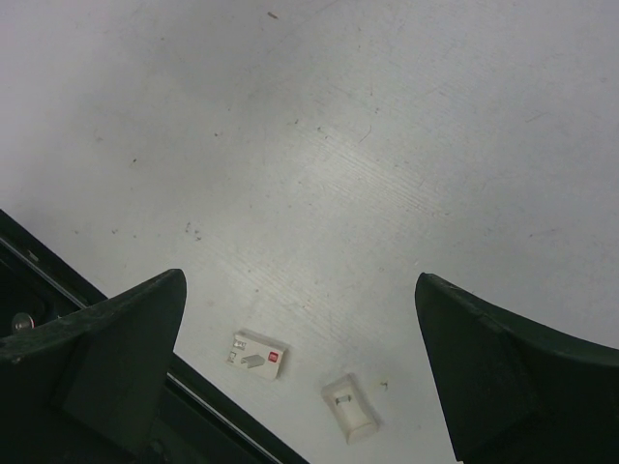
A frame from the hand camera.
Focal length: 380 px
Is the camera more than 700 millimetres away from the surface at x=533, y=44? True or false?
false

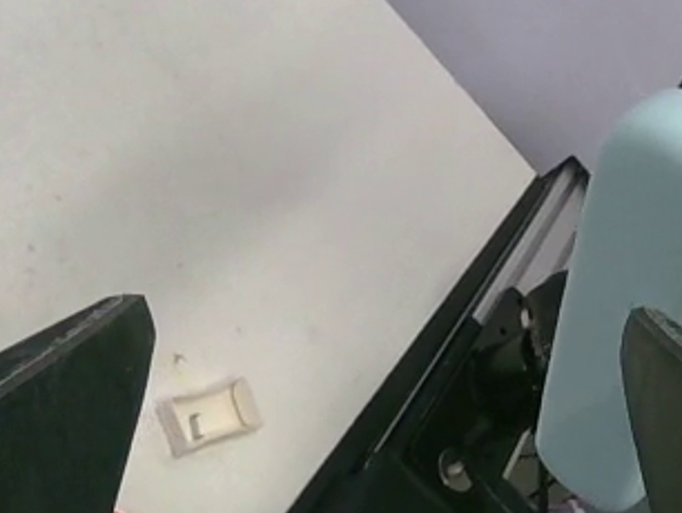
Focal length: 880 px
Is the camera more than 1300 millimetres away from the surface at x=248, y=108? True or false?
false

